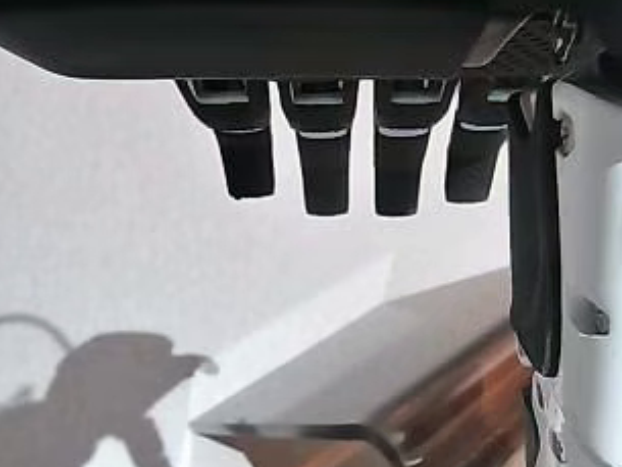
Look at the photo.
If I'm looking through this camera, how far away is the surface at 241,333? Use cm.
73.5 cm.
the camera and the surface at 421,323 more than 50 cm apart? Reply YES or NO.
YES.
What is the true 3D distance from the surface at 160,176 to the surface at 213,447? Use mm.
307 mm.
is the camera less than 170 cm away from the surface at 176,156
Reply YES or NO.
YES.
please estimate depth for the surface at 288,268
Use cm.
78.3 cm.
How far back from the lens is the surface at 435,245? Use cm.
86.7 cm.
